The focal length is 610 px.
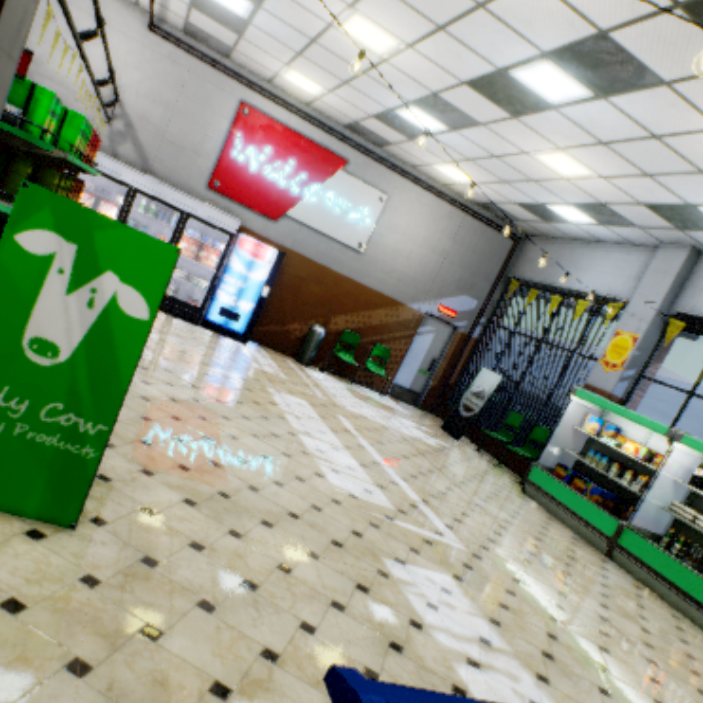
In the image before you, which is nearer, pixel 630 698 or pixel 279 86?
pixel 630 698

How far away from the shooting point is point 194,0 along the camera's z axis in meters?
10.1

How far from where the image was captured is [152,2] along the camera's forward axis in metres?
10.2

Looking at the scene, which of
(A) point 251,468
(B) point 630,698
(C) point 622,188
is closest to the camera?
(B) point 630,698

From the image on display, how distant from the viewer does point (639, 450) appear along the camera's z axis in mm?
9344

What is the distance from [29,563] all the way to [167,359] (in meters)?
5.71

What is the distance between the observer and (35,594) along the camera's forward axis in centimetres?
266

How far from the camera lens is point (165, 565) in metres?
3.37

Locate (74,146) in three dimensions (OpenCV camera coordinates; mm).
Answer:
(-2598, -1884, 5767)

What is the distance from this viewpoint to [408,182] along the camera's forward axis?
46.3 feet

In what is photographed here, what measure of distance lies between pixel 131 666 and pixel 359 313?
12206 mm

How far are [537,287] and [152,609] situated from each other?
12.6 m

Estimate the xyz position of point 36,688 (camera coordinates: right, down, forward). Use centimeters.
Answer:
(-120, 129, 216)

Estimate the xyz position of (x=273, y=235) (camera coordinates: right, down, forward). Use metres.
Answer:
(-1.72, -2.45, 13.41)

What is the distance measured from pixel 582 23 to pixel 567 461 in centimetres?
734

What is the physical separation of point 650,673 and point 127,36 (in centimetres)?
1281

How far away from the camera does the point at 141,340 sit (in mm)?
3398

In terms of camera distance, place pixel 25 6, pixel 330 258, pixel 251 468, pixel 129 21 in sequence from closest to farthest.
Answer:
pixel 25 6
pixel 251 468
pixel 129 21
pixel 330 258

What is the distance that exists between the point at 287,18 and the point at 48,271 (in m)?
7.29

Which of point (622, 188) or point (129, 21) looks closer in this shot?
point (622, 188)

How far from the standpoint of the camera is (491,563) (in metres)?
6.08

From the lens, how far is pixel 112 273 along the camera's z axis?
10.9 ft
